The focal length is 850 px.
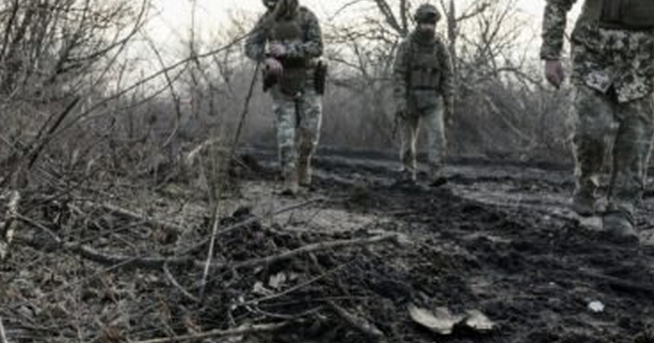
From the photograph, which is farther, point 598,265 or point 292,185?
point 292,185

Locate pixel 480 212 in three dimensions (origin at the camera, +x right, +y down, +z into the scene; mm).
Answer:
(1283, 344, 7017)

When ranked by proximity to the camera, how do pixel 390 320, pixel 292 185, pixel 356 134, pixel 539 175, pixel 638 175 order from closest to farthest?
pixel 390 320 < pixel 638 175 < pixel 292 185 < pixel 539 175 < pixel 356 134

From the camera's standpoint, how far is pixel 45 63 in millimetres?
6129

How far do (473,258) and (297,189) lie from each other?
4.18 m

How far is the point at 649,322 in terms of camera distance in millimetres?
3788

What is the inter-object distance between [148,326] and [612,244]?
3281 millimetres

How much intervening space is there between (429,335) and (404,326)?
4.6 inches

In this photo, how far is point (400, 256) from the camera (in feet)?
16.0

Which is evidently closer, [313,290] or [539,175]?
[313,290]

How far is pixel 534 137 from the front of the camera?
17269mm

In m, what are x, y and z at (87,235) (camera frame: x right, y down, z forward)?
(-1.40, 0.38, 4.98)

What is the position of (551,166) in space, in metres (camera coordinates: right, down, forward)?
(3.51, -0.08, 13.15)

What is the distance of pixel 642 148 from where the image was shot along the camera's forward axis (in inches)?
232

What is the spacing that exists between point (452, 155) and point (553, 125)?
10.0ft

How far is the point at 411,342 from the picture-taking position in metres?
3.46

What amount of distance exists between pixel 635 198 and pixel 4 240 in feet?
13.7

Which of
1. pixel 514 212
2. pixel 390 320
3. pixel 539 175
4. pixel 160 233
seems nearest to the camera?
pixel 390 320

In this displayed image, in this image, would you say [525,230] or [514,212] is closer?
[525,230]

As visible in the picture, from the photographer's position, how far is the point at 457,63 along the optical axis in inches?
800

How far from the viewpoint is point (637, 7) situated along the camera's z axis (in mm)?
5805

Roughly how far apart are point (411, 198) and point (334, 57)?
15315 millimetres

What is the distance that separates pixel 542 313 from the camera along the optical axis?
13.1ft
